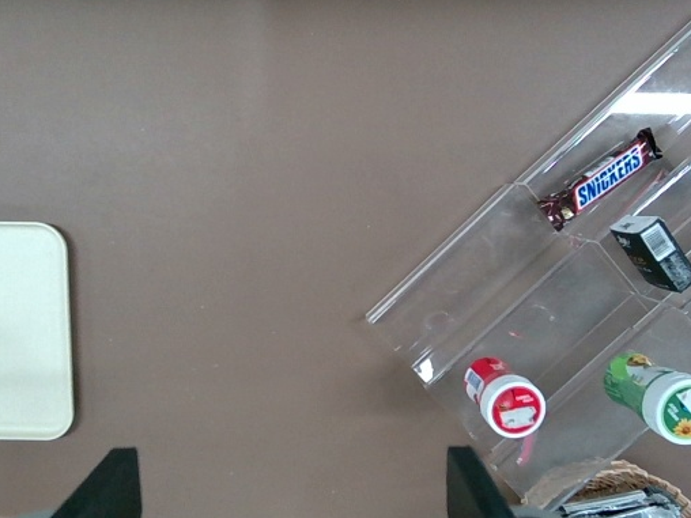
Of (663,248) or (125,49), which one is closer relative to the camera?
(663,248)

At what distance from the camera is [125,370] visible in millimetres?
618

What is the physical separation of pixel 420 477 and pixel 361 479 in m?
0.07

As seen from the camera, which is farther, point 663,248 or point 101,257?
point 101,257

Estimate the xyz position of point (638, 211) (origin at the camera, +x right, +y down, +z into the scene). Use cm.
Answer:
(29.9, -4.9, 56.4)

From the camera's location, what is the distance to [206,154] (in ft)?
1.95

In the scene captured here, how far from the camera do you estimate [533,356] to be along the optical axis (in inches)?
24.58

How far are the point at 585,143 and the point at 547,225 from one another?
96 mm

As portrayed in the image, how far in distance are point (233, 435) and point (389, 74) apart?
44.9 centimetres

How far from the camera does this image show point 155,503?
2.128 feet

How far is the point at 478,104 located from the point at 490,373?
0.29 m

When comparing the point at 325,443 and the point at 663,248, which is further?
the point at 325,443

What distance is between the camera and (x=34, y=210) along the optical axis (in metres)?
0.60

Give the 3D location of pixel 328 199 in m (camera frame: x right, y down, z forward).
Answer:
(-0.019, -0.067, 0.604)

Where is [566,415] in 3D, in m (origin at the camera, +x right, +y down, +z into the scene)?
(0.249, 0.177, 0.617)

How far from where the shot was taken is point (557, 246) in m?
0.62

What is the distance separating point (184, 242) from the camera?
604 mm

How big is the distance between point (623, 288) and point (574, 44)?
27.5 centimetres

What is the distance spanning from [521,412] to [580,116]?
33.9cm

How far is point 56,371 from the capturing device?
2.017 feet

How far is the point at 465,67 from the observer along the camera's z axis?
0.59 metres
